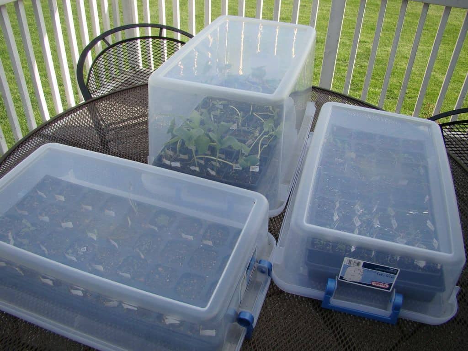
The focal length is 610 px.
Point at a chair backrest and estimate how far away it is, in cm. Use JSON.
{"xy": [125, 57], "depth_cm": 246.4}
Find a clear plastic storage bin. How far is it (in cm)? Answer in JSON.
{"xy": [235, 105], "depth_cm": 157.2}
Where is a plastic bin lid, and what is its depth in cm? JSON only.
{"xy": [371, 198], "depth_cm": 149.0}
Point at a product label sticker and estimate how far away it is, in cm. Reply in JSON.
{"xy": [368, 274], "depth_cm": 134.6}
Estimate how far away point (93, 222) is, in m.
1.429
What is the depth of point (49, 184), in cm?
151.0
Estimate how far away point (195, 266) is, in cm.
133.6
